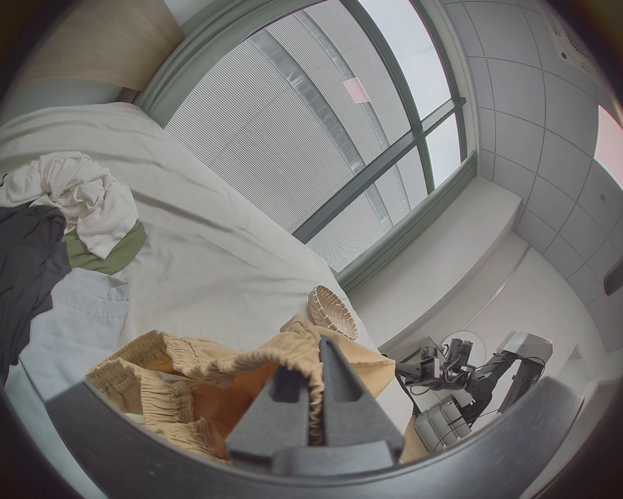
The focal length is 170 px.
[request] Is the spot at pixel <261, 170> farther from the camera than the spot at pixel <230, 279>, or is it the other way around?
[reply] The spot at pixel <261, 170>
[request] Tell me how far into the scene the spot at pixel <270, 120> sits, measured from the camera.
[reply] About 0.935 m
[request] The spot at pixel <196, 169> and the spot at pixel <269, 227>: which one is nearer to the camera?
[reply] The spot at pixel <196, 169>
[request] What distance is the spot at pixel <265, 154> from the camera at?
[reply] About 1.069 m
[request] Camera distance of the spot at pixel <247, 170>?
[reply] About 1.085 m
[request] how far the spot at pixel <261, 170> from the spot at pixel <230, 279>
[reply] About 0.966 m
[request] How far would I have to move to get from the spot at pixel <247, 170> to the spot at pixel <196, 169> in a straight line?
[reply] About 0.444 m
